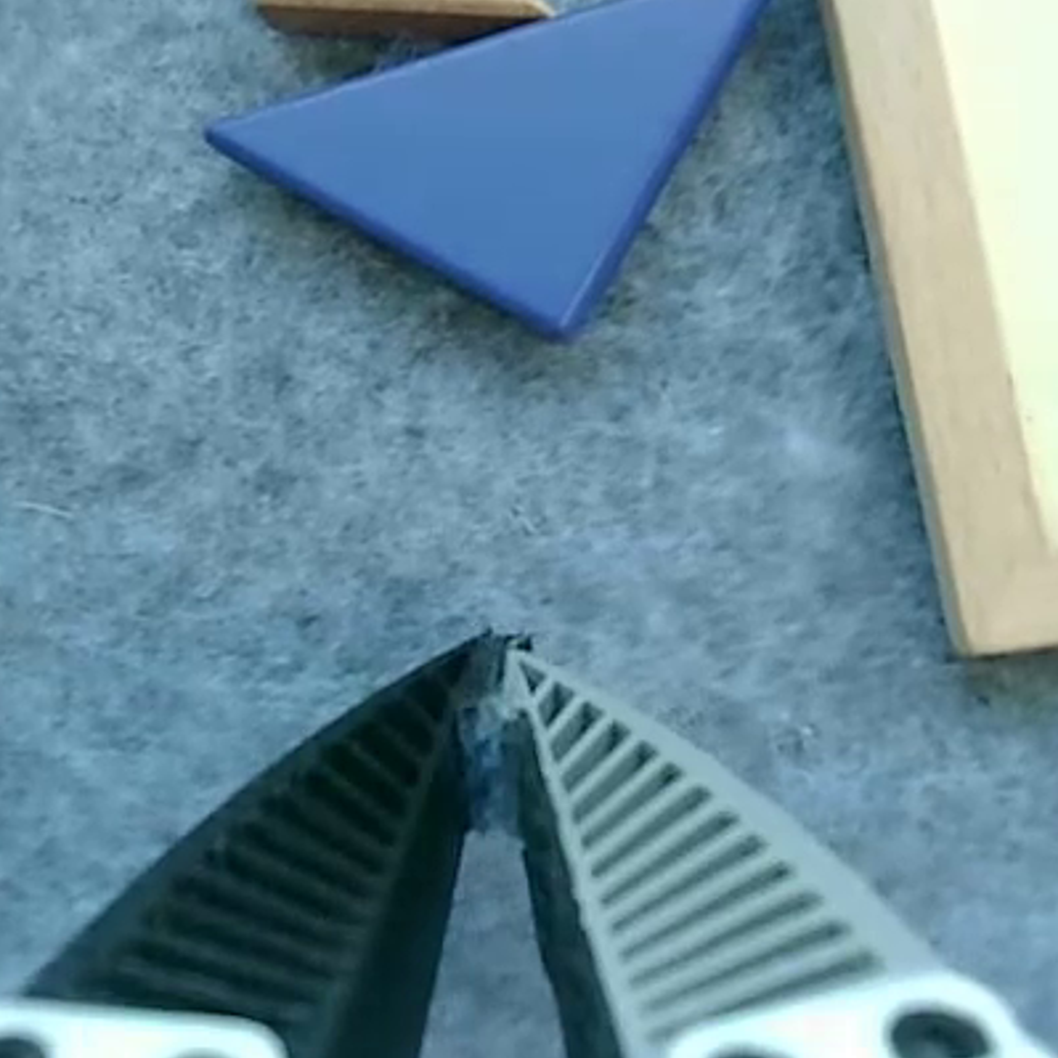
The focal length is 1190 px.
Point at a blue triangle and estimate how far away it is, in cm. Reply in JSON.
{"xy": [510, 157], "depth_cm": 12.7}
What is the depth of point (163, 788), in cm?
13.6
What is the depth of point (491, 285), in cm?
12.7
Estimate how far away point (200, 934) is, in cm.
8.8
